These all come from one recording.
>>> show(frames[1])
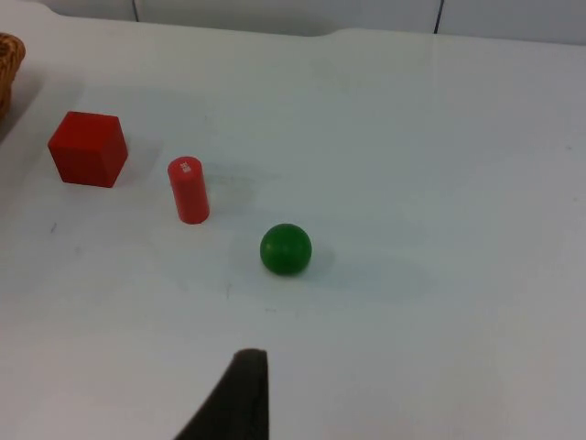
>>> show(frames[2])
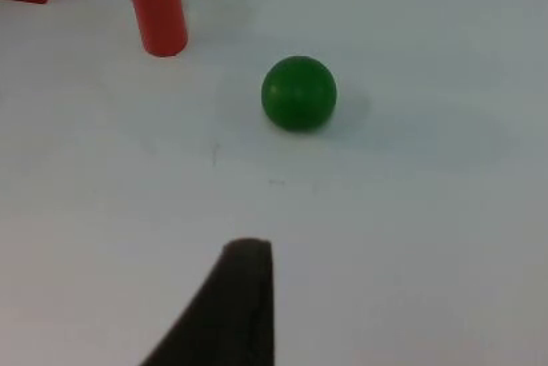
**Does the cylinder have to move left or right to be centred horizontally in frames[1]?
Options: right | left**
right

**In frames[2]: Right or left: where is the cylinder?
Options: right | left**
left

